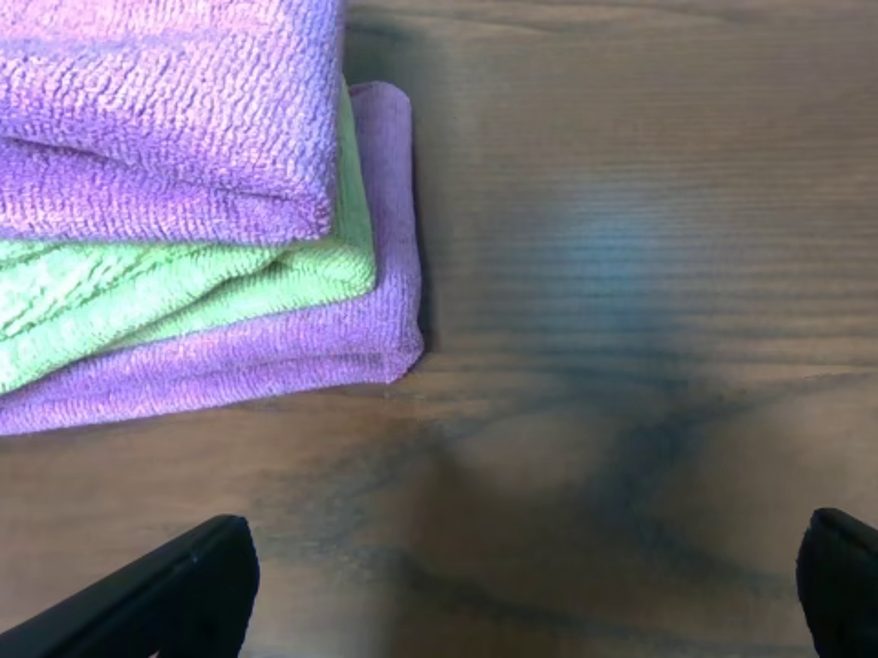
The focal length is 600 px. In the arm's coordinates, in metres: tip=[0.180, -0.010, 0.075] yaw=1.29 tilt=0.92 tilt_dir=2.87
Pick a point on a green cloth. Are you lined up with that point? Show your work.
Green cloth: at (39, 304)
Where the gripper would land if it went straight down: (513, 579)
Error right in the picture ≈ -0.124 m
Error up in the picture ≈ 0.060 m
Picture right, in the arm's axes = (cos(yaw), sin(yaw)) = (cos(1.29), sin(1.29)) = (0.277, 0.961)
Picture up, in the arm's axes = (-sin(yaw), cos(yaw)) = (-0.961, 0.277)
Move = error right * picture right + error up * picture up = -0.124 * (0.277, 0.961) + 0.060 * (-0.961, 0.277) = (-0.092, -0.103) m
New position = tip + move = (0.180, -0.010) + (-0.092, -0.103) = (0.088, -0.113) m
Distance to move = sqrt((-0.092)^2 + (-0.103)^2) = 0.138 m
Lined up (within 0.02 m)? 0.138 >= 0.02, so no
